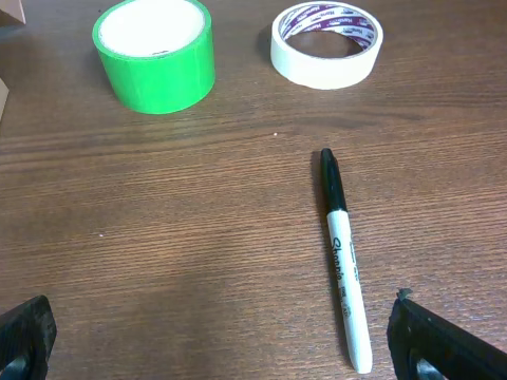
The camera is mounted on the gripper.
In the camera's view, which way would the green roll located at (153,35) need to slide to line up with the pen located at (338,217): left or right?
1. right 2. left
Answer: 1
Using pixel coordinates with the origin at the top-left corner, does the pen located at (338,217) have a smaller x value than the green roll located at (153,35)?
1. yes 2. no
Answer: 2
